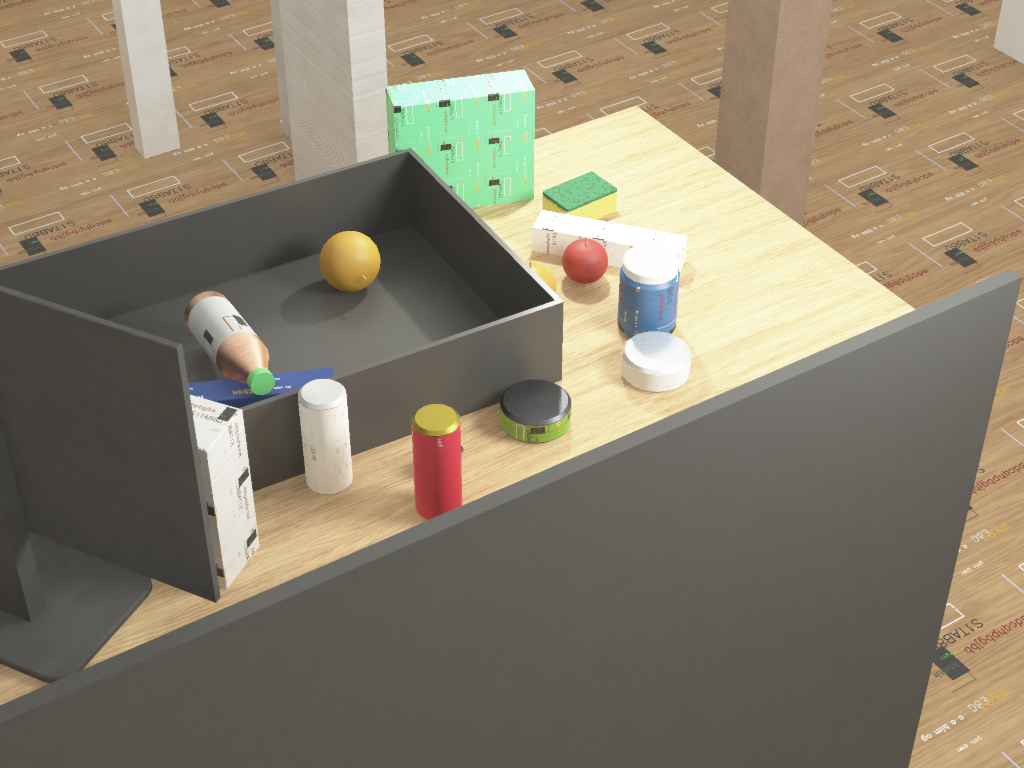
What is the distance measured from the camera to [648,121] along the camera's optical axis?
2.602 m

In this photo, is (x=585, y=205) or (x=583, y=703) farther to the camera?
(x=585, y=205)

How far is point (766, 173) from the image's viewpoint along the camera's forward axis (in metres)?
3.548

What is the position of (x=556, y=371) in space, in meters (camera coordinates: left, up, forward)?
(-0.054, 0.015, 2.107)

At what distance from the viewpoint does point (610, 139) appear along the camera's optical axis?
2.561 metres

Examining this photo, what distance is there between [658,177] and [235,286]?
25.06 inches

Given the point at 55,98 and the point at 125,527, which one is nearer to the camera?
the point at 125,527

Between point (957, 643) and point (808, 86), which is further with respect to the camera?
point (808, 86)

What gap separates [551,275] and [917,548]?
0.610 metres

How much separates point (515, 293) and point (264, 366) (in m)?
0.332

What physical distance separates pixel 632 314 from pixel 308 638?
2.187 ft

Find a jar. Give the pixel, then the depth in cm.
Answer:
(648, 290), 212.3 cm

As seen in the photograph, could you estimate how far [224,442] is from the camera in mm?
1751

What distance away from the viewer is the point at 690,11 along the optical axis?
4.724 metres

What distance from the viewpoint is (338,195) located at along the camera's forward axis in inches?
90.11

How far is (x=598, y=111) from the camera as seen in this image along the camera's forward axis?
4306 millimetres

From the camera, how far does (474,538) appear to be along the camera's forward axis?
175.9 cm

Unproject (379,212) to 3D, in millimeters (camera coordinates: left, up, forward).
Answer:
(180, 233, 2340)
